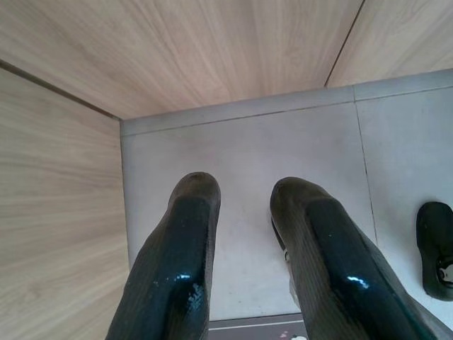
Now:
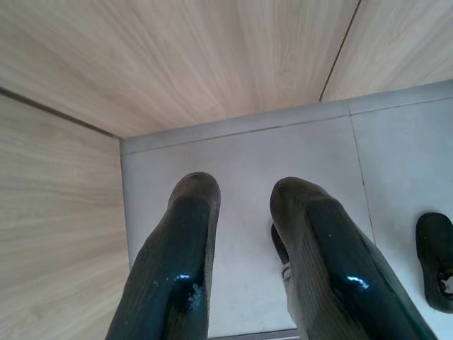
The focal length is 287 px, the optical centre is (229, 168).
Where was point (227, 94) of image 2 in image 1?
[232, 75]
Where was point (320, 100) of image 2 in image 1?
[326, 86]
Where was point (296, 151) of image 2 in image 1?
[299, 138]
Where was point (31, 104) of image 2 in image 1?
[29, 79]
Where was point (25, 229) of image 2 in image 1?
[23, 206]
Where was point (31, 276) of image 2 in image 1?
[29, 254]
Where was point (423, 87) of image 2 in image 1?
[431, 75]
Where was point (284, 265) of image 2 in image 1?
[284, 251]
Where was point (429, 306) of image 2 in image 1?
[427, 294]
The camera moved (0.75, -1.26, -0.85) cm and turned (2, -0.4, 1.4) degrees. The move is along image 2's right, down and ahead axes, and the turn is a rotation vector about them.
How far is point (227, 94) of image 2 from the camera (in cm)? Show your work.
Same point in image 1: (232, 75)
Lens distortion: small
With the camera's turn undone = (232, 75) rotated by (-2, 0.4, -1.4) degrees = (232, 86)
Shift in y = 86 − 94 = -8 px, too small to triangulate
Depth by eye ≈ 51.9 cm
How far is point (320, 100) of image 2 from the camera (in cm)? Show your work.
Same point in image 1: (326, 86)
Lens distortion: small
With the camera's turn undone = (326, 86) rotated by (-2, 0.4, -1.4) degrees = (325, 94)
Shift in y = 94 − 100 = -6 px, too small to triangulate
Depth by eye ≈ 62.6 cm
